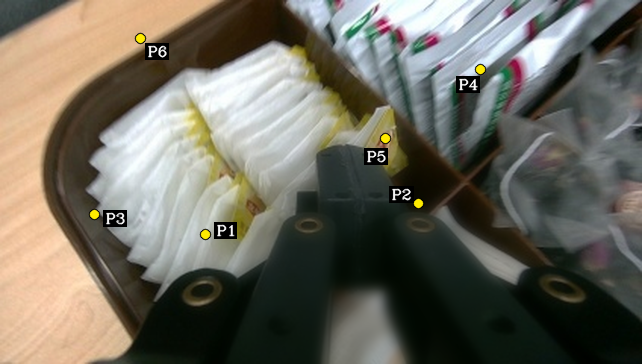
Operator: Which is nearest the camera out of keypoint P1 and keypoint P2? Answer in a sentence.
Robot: Between keypoint P2 and keypoint P1, the nearer to the camera turns out to be keypoint P1.
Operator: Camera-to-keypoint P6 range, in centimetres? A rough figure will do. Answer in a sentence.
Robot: Keypoint P6 appears at a camera distance of 21 cm.
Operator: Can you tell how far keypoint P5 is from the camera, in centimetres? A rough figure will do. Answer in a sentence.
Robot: The z-distance from the camera to keypoint P5 is 15 cm.
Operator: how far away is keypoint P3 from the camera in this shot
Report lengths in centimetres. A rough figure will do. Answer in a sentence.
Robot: In camera coordinates, keypoint P3 has a depth of 13 cm.
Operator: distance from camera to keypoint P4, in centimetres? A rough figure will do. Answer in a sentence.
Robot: The depth of keypoint P4 is 14 cm.
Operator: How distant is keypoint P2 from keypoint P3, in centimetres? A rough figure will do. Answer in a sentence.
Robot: Keypoint P2 lies at a distance from keypoint P3 of about 15 cm.
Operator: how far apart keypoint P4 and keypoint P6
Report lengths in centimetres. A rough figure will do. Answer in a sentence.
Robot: Measured point to point, keypoint P4 and keypoint P6 are 20 cm apart.
